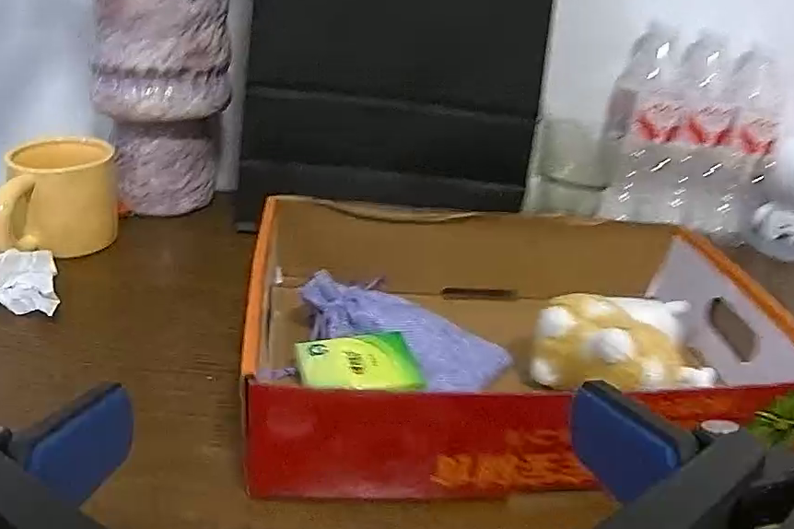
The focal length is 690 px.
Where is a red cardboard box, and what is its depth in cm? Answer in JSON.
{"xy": [532, 459], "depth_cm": 31.0}
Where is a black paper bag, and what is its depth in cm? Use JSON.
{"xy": [403, 44], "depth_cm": 56.6}
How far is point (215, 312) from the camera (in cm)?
47.7
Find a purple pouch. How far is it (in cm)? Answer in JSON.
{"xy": [403, 330], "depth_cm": 43.1}
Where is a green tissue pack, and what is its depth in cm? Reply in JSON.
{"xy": [357, 362], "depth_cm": 38.7}
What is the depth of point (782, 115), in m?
0.69
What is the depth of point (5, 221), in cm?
46.5
